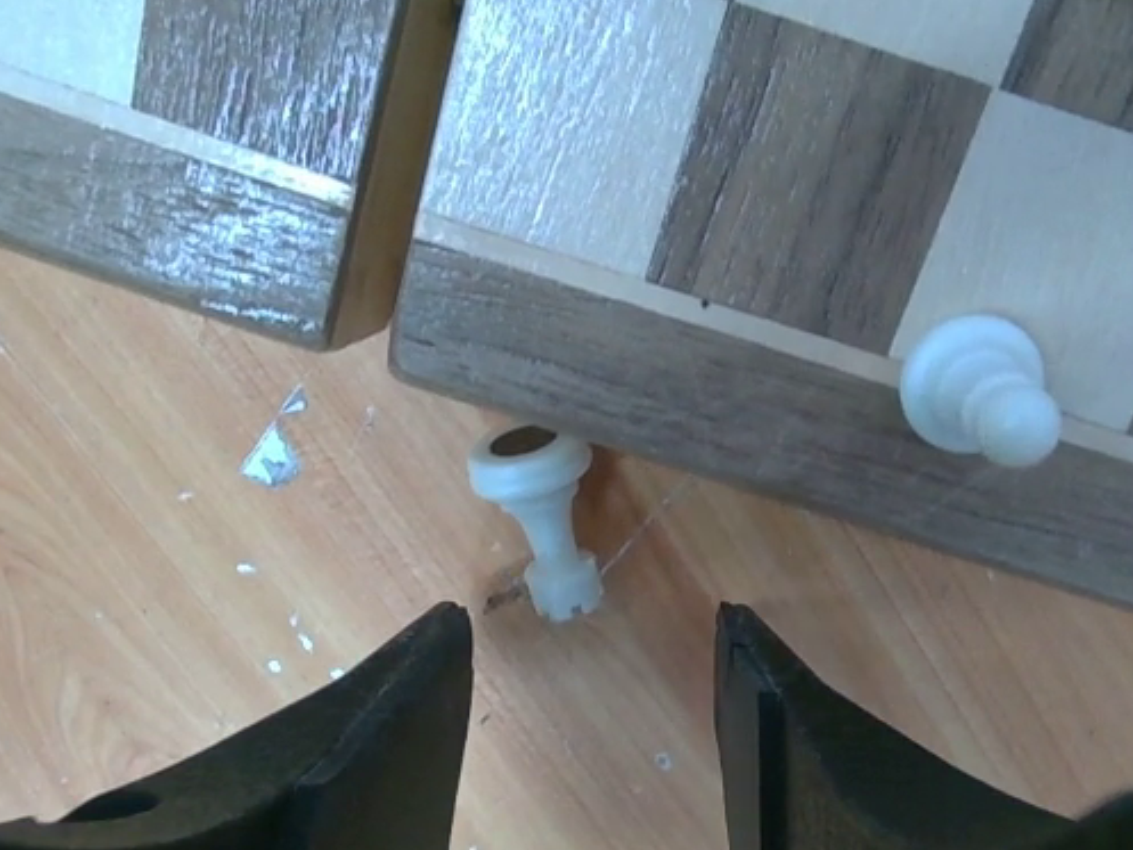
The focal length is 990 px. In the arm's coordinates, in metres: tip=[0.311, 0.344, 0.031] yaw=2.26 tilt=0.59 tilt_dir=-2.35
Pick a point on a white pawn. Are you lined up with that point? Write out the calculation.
White pawn: at (527, 459)
Where the gripper would land: (594, 609)
Offset right in the image ≈ -0.008 m
Offset up in the image ≈ 0.026 m
Image right, in the arm's axes = (cos(yaw), sin(yaw)) = (cos(2.26), sin(2.26)) = (-0.636, 0.772)
Image up, in the arm's axes = (-sin(yaw), cos(yaw)) = (-0.772, -0.636)
Move = offset right · image right + offset up · image up = -0.008 · (-0.636, 0.772) + 0.026 · (-0.772, -0.636) = (-0.015, -0.023) m
Goal = tip + move = (0.311, 0.344) + (-0.015, -0.023) = (0.296, 0.321) m
Length of the move = √((-0.015)² + (-0.023)²) = 0.027 m
Lined up (within 0.02 m)? 0.027 ≥ 0.02, so no
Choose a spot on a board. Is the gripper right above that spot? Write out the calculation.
Board: at (789, 156)
Where the gripper would land: (594, 609)
Offset right in the image ≈ 0.025 m
Offset up in the image ≈ 0.066 m
Image right, in the arm's axes = (cos(yaw), sin(yaw)) = (cos(2.26), sin(2.26)) = (-0.636, 0.772)
Image up, in the arm's axes = (-sin(yaw), cos(yaw)) = (-0.772, -0.636)
Move = offset right · image right + offset up · image up = 0.025 · (-0.636, 0.772) + 0.066 · (-0.772, -0.636) = (-0.067, -0.023) m
Goal = tip + move = (0.311, 0.344) + (-0.067, -0.023) = (0.244, 0.321) m
Length of the move = √((-0.067)² + (-0.023)²) = 0.071 m
Lined up (within 0.02 m)? 0.071 ≥ 0.02, so no
